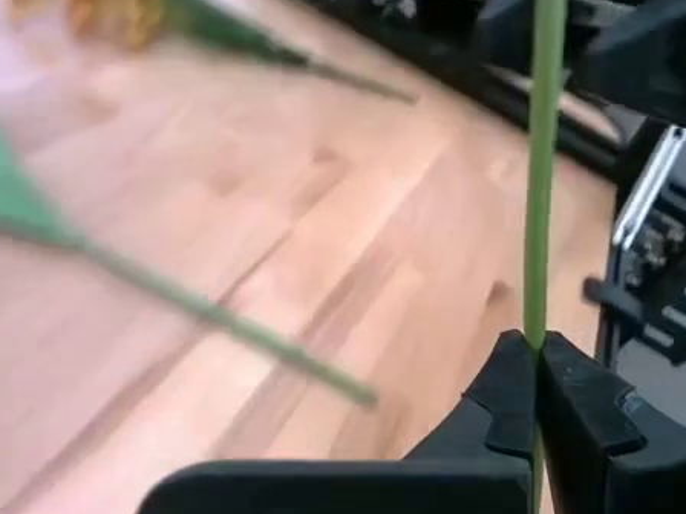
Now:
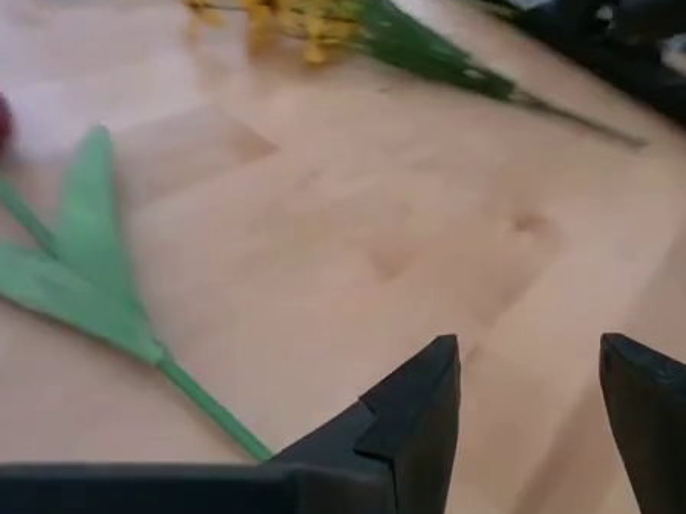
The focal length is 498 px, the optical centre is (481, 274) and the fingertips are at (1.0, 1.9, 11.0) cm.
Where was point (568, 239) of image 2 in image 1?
[354, 166]
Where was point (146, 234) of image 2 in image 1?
[36, 173]
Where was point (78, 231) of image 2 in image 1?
out of view
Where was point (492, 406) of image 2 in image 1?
[300, 262]
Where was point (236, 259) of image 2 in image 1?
[109, 187]
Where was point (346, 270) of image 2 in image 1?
[191, 192]
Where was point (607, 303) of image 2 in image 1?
[381, 205]
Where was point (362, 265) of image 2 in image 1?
[202, 189]
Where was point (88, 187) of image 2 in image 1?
out of view
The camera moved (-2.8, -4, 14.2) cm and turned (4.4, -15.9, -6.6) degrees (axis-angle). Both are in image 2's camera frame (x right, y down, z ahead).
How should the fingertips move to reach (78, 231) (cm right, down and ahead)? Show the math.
Match in image 1: out of view, so can't triangulate
Depth ≈ 17.4 cm
Right of the camera ≈ -14.3 cm
Down from the camera ≈ -1.5 cm
From the fingertips = (right, down, depth) - fingertips = (-14.3, -1.5, 17.4) - (1.0, 1.9, 11.0) = (-15.3, -3.4, 6.4) cm
Would the fingertips close on that exact spot? no
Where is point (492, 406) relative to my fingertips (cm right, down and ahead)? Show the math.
Match in image 1: (300, 262)
Lens distortion: small
Corrected for the turn = (300, 262) rotated by (-4.4, 15.9, 6.6) degrees = (446, 288)
Disparity in y = 288 - 406 = -118 px
Pixels from centre = 288 - 274 = 14 px
Depth = (focal length * move down - pixels from centre * move ahead) / disparity = (498 * (-4) - 14 * 14.2) / (-118) = (-1992 - 198.8) / (-118) = -2190.8 / (-118) = 18.6 cm
Right of the camera = (x - centre x) * depth / focal length = (492 - 481) * 18.6 / 498 = 0.4 cm
Down from the camera = (y - centre y) * depth / focal length = (406 - 274) * 18.6 / 498 = 4.9 cm
From the fingertips = (right, down, depth) - fingertips = (0.4, 4.9, 18.6) - (1.0, 1.9, 11.0) = (-0.6, 3.0, 7.6) cm
Would the fingertips close on that exact spot? no
